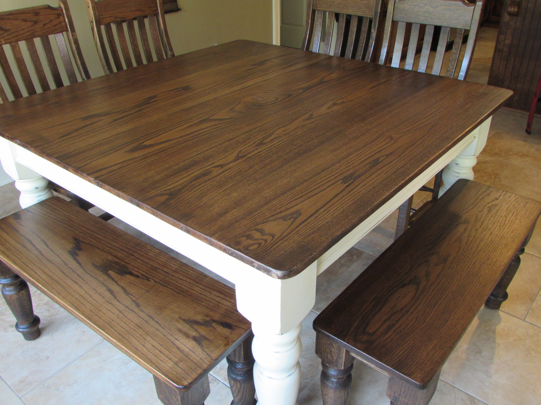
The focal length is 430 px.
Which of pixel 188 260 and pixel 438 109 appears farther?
pixel 188 260

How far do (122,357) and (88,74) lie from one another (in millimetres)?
1187

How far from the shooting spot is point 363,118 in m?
1.26

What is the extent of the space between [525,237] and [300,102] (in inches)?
31.2

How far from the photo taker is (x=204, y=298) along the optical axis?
41.6 inches

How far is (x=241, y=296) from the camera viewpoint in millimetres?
882

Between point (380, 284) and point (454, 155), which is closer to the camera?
point (380, 284)

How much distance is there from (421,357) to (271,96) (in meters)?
0.92

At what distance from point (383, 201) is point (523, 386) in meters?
0.94

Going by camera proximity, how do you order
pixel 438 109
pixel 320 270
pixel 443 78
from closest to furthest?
pixel 320 270
pixel 438 109
pixel 443 78

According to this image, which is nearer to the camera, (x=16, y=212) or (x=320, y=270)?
(x=320, y=270)

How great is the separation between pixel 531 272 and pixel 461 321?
1097 millimetres

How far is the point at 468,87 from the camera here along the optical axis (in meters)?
1.48

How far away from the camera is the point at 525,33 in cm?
306

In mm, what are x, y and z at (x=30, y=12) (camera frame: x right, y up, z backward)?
(-894, 709, -1606)

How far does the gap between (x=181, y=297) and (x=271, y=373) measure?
28 centimetres

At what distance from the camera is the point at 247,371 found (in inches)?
44.1

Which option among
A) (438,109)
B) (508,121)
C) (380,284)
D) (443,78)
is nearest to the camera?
(380,284)

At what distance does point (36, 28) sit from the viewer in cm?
163

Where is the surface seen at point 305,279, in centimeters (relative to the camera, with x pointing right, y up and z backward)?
(7, -15, -85)

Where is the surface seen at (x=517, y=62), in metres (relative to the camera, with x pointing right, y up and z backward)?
(1.82, 1.04, -3.19)

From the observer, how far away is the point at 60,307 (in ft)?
5.62

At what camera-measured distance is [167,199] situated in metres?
0.90
